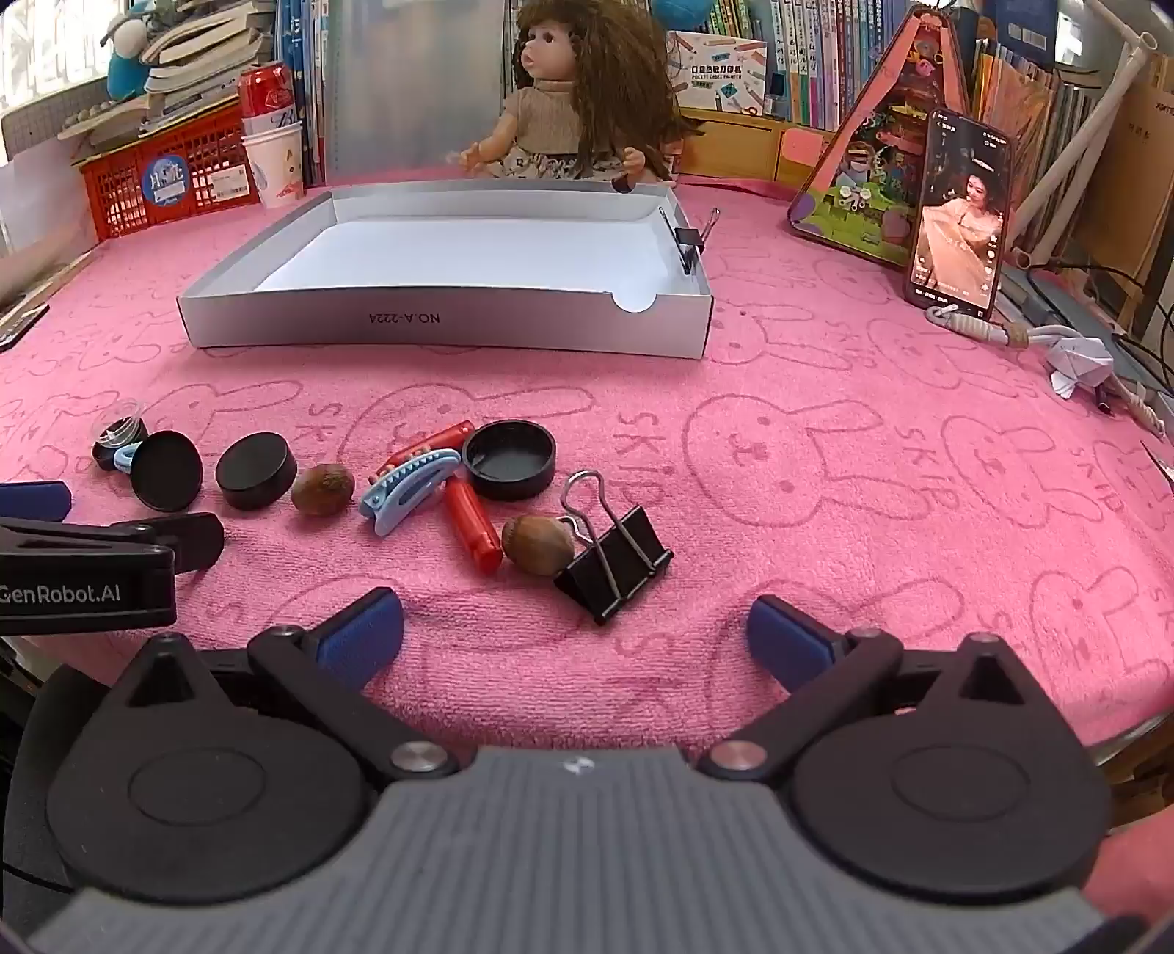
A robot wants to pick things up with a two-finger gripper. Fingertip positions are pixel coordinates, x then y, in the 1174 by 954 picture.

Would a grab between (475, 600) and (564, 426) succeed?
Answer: Yes

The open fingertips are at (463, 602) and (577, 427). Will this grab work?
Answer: Yes

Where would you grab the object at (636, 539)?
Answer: [[478, 601], [547, 419]]

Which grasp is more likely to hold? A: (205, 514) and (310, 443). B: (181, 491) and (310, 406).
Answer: A

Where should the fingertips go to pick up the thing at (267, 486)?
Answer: [[202, 505], [315, 445]]

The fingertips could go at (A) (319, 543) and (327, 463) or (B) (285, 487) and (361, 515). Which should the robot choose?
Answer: A

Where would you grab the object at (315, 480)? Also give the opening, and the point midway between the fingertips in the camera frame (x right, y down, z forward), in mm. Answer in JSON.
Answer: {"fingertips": [[305, 555], [345, 453]], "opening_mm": 52, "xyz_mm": [-92, 12, 184]}

